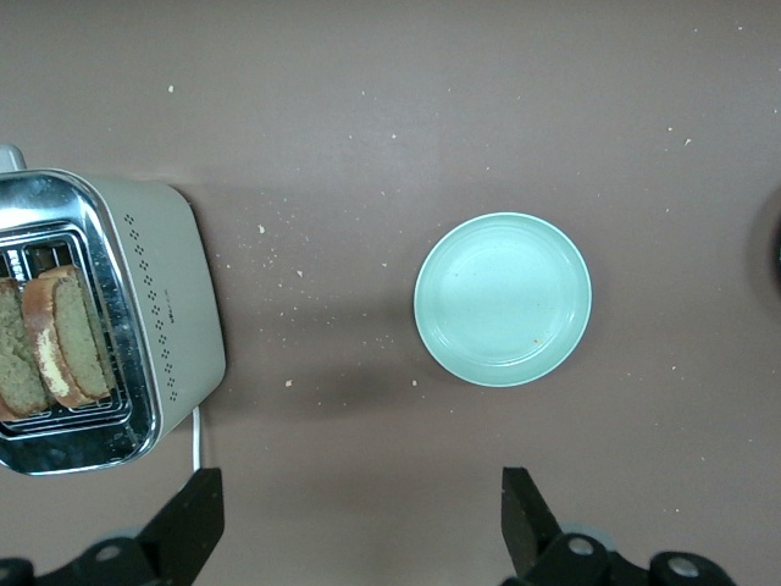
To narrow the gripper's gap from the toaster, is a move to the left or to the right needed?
left
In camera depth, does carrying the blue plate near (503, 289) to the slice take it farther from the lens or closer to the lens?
closer
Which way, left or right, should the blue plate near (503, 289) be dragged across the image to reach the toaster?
left
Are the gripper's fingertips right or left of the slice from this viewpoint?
right
